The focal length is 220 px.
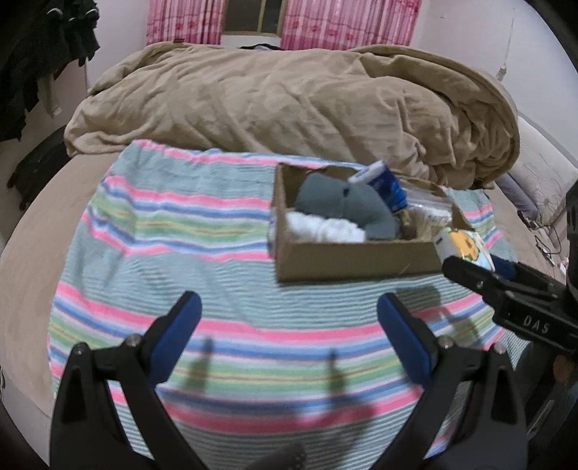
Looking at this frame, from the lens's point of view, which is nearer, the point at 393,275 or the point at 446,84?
the point at 393,275

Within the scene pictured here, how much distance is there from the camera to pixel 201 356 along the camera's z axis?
148mm

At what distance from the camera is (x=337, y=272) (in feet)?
0.689

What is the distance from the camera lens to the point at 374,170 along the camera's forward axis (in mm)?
248

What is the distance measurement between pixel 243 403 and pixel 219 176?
0.277m

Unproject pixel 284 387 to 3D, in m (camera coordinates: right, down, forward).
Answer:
(-0.003, 0.119, 0.143)

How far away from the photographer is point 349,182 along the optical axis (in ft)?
0.764

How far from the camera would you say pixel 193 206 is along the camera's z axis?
267 millimetres

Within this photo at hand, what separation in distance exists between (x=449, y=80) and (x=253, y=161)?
46.8 centimetres

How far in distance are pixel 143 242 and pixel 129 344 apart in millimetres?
213

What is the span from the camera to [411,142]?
35.8 cm

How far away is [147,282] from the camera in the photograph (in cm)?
19.0

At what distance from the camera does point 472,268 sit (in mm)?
115

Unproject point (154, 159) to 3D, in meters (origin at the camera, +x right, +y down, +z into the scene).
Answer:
(-0.196, -0.110, 0.271)

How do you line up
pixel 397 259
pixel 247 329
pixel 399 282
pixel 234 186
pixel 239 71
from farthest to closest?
pixel 239 71 → pixel 234 186 → pixel 399 282 → pixel 397 259 → pixel 247 329

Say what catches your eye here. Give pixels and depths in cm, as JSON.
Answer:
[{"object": "pack", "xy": [466, 246], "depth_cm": 14.0}, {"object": "bunched tan duvet", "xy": [289, 108], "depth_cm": 35.2}, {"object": "striped blanket", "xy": [180, 231], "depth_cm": 24.9}, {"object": "box", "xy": [346, 259], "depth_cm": 19.3}]

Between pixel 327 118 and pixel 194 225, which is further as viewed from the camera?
pixel 327 118

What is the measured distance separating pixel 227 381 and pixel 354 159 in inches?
15.29
